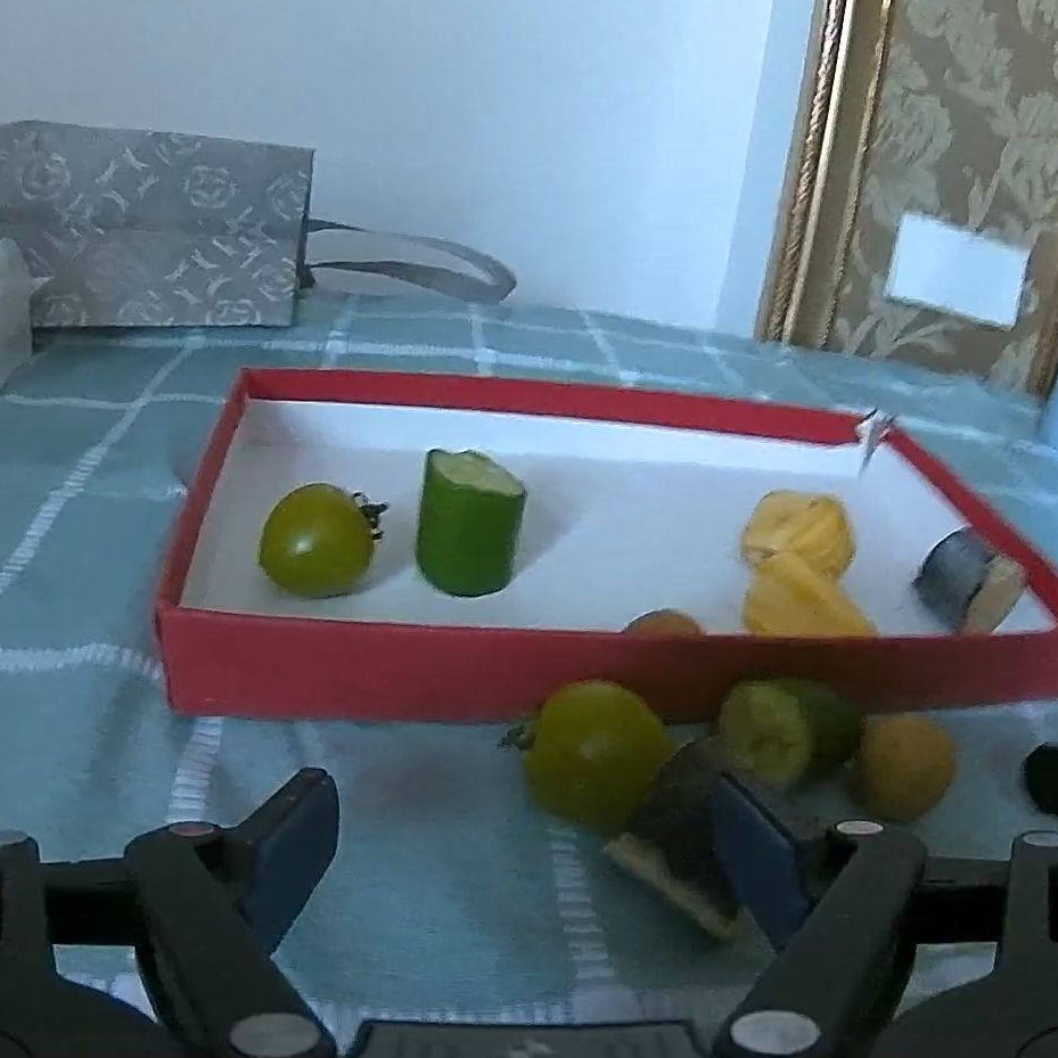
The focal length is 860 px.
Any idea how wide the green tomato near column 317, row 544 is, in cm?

3.4 centimetres

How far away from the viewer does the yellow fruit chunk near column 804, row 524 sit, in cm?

31.3 centimetres

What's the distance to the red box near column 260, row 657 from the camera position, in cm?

20.2 centimetres

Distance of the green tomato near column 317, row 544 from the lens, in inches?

9.7 inches

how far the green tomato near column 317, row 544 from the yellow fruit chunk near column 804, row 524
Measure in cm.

18.0 centimetres

